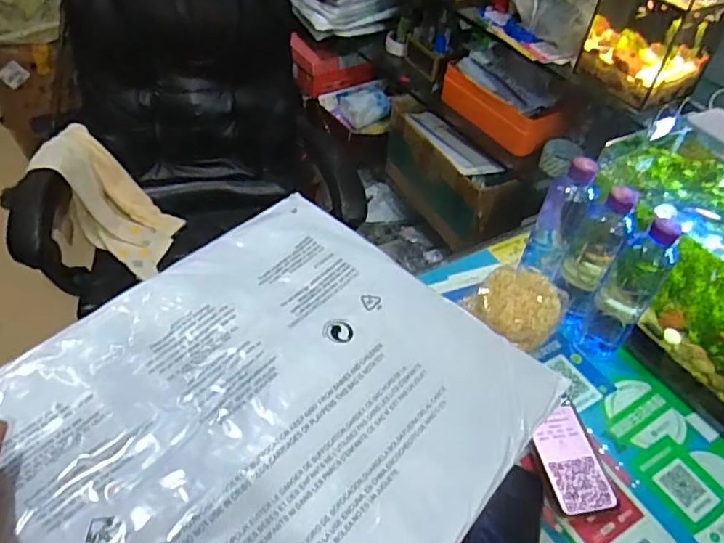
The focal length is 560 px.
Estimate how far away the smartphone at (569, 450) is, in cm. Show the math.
Edge pixels: (561, 399), (609, 509)
True size across the view ~ 14.0 cm
Size in pixels = sqrt((609 - 561)**2 + (509 - 399)**2) = 120 px
Depth = focal length * true size / size in pixels = 560 * 14.0 / 120 = 65.3 cm
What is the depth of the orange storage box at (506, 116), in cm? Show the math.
Edge pixels: (442, 81), (563, 131)
True size across the view ~ 30.5 cm
Size in pixels = sqrt((563 - 442)**2 + (131 - 81)**2) = 131 px
Depth = focal length * true size / size in pixels = 560 * 30.5 / 131 = 130.4 cm
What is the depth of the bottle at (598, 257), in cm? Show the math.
Edge pixels: (638, 193), (562, 328)
True size across the view ~ 20.1 cm
Size in pixels = sqrt((638 - 562)**2 + (328 - 193)**2) = 155 px
Depth = focal length * true size / size in pixels = 560 * 20.1 / 155 = 72.6 cm
